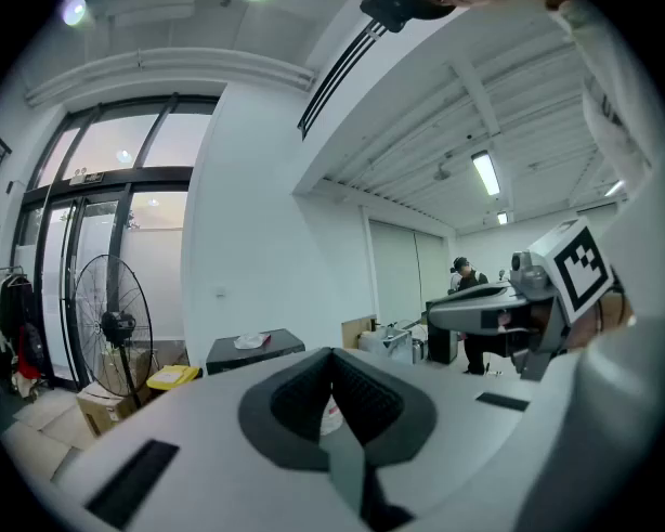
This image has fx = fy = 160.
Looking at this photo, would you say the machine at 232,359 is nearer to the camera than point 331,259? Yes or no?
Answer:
yes
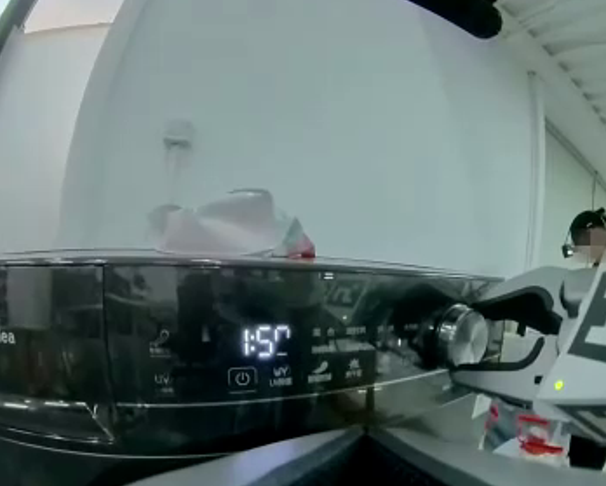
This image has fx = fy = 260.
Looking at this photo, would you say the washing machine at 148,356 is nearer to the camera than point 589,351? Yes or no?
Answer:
no
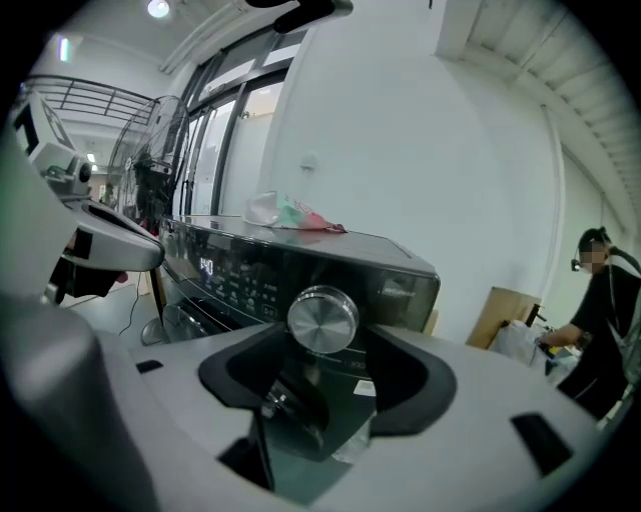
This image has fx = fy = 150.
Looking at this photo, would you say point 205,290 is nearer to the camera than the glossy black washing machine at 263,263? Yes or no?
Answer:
no
